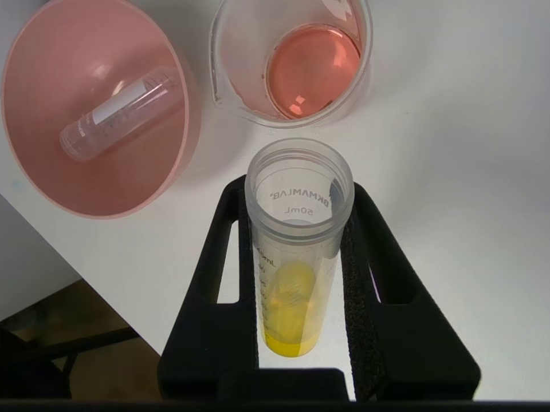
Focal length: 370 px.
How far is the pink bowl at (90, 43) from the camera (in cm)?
27.4
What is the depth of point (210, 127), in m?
0.323
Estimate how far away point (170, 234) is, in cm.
35.1
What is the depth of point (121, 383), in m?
1.437
